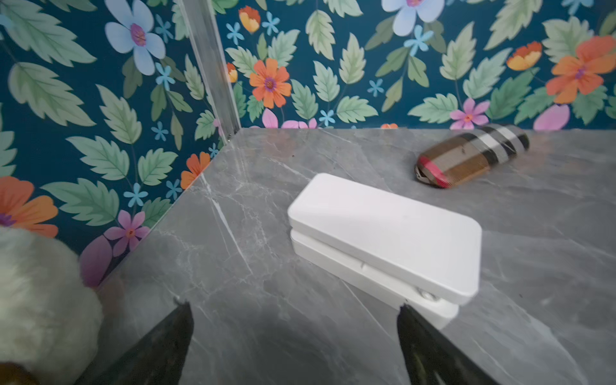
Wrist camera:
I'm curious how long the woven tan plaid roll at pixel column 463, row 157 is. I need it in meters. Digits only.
0.151
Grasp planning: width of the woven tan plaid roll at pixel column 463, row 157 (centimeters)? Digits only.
5.6
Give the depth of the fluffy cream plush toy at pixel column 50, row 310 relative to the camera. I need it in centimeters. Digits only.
12.2
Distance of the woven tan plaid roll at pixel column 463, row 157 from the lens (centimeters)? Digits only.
26.3
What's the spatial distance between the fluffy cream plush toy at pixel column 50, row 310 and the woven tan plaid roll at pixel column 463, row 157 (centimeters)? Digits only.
38.7
